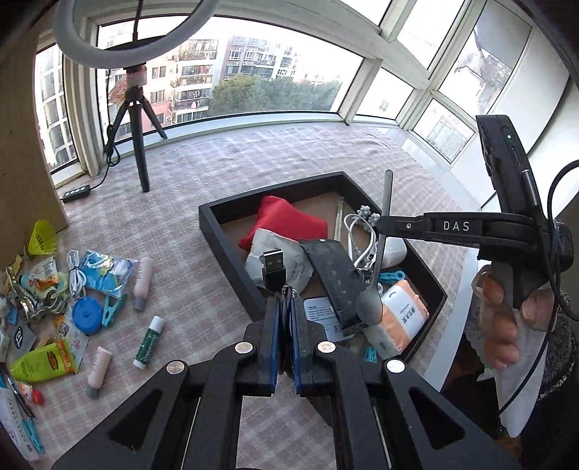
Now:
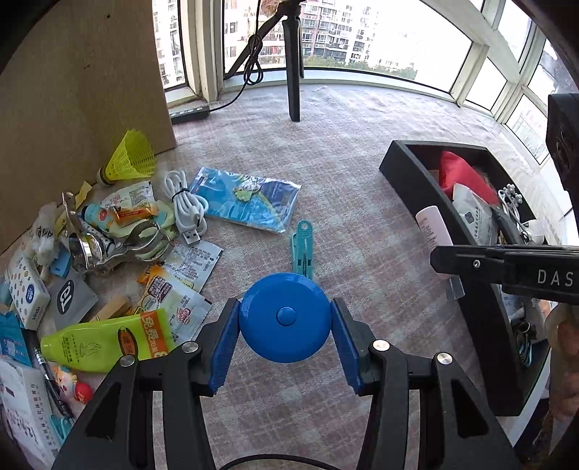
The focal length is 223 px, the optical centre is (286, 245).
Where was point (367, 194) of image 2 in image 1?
[181, 253]
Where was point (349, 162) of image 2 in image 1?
[175, 226]
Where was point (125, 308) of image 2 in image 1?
[49, 341]
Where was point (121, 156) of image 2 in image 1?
[34, 242]
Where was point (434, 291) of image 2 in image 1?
[229, 325]
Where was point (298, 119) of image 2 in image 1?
[147, 190]
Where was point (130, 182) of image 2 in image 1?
[43, 257]
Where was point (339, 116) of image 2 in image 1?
[184, 177]
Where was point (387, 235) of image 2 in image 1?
[191, 284]
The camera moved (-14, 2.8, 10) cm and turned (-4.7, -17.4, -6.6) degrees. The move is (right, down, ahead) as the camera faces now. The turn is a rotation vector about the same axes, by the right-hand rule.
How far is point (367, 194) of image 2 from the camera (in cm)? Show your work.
In image 1: (181, 253)
Lens distortion: too large to triangulate
Depth by eye ≈ 22.4 cm
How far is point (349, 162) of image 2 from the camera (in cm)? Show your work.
In image 1: (175, 226)
Lens distortion: too large to triangulate
Depth by eye ≈ 24.6 cm
